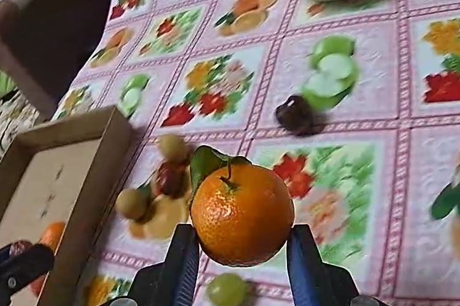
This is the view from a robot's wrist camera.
(1) Were the photo printed and hung upside down on a wall, which of the small orange at [241, 210] or the green grape at [228, 290] would be seen nearer the ceiling?
Solution: the green grape
(2) A rangefinder aimed at the green grape at [228, 290] accidentally measured the small orange at [241, 210] instead. Is the resulting reading for the green grape at [228, 290] too low or too high?
Solution: too low
(3) Does the small orange at [241, 210] fail to be farther from the lens than the green grape at [228, 290]?
Solution: yes
